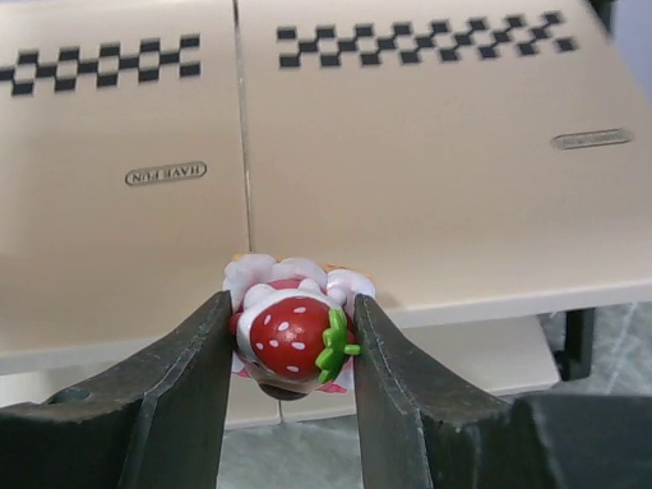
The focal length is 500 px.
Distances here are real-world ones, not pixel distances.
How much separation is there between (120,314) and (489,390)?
12.38 inches

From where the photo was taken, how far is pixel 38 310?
21.3cm

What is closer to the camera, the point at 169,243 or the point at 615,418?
the point at 615,418

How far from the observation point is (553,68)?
30.1 cm

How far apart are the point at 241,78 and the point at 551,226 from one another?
7.31 inches

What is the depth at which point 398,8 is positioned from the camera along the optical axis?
1.066 ft

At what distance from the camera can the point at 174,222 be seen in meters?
0.238

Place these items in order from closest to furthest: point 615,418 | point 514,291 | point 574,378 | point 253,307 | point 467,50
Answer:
point 615,418, point 253,307, point 514,291, point 467,50, point 574,378

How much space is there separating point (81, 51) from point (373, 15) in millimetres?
183

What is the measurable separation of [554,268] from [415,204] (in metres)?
0.070

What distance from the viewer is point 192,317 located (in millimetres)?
121

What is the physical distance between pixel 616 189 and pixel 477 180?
0.232 ft

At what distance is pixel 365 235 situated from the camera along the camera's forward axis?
23.7 centimetres

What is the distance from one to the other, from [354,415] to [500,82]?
0.280 m

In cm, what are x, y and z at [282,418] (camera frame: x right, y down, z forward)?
(-3.6, 14.4, 41.5)

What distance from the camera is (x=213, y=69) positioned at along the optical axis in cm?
29.1

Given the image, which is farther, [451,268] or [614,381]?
[614,381]

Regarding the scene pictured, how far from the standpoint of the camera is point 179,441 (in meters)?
0.082

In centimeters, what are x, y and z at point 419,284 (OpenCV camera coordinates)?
(4.1, 1.8, 22.5)

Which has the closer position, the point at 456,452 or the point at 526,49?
the point at 456,452

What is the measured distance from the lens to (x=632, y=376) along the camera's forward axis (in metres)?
0.445

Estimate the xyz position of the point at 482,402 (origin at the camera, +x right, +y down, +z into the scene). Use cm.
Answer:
(2.3, 2.3, 7.3)

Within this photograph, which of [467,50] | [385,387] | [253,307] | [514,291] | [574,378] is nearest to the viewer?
[385,387]
